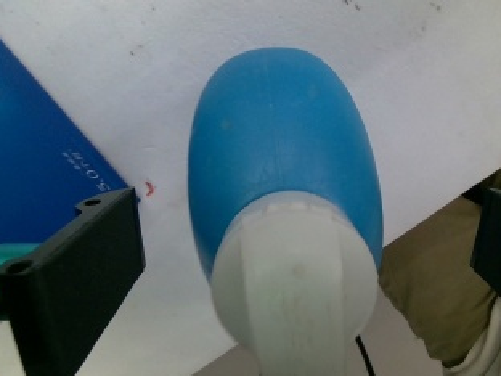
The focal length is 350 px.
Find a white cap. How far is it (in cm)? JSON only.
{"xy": [294, 282], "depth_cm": 6.0}
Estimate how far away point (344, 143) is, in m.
0.086
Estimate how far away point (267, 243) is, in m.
0.062
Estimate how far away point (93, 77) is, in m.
0.235
